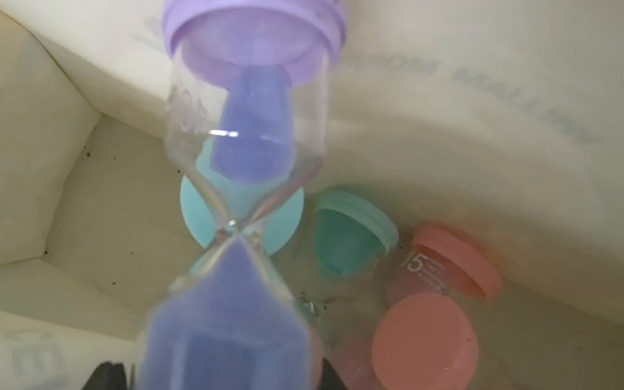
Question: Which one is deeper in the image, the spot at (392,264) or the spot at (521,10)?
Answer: The spot at (392,264).

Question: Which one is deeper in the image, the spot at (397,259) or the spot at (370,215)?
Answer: The spot at (397,259).

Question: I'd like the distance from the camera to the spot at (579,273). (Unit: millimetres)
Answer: 203 millimeters.

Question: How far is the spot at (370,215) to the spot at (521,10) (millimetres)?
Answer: 118 millimeters.

